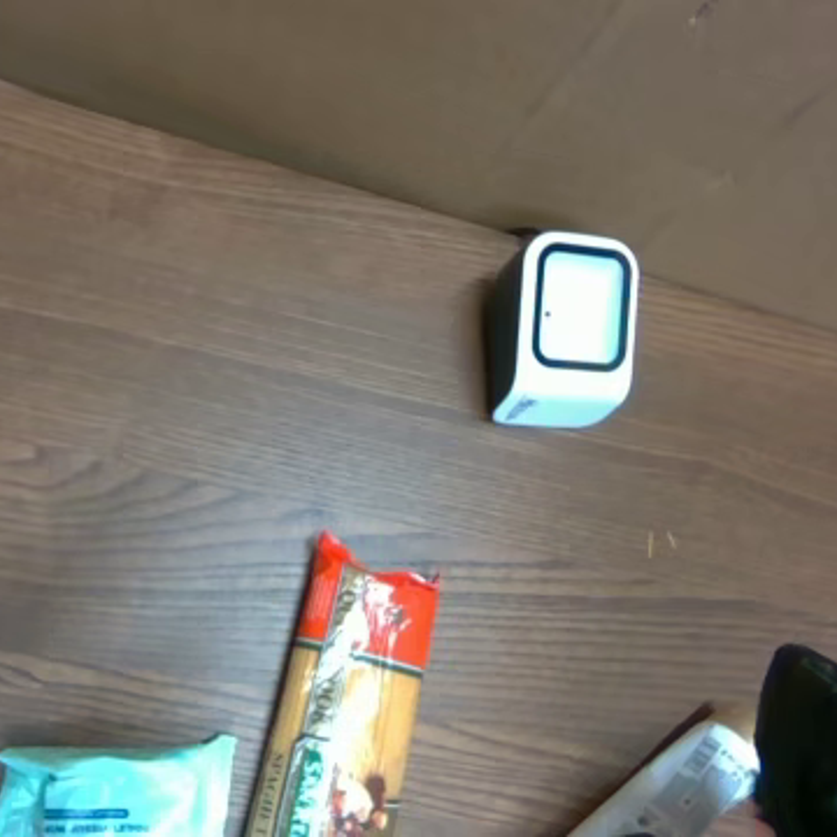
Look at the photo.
Shift the hand to face the orange-ended packet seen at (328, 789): how much over and up or down? Roughly is fine.
13 millimetres to the left and 305 millimetres down should do it.

After a 300 millimetres push forward along its pointing axis, is the end effector still shy of the orange-ended packet? (Y/N)
N.

